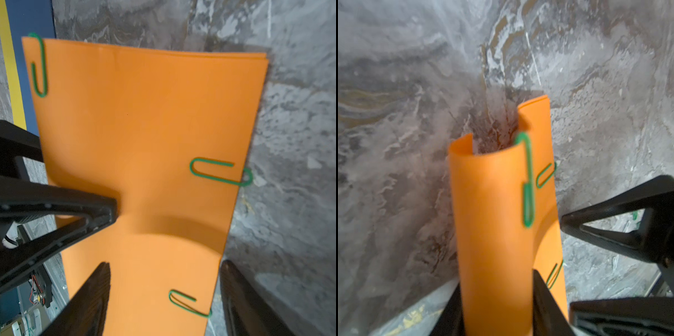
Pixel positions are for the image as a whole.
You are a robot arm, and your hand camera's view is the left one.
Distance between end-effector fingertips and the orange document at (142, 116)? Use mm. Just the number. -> 74
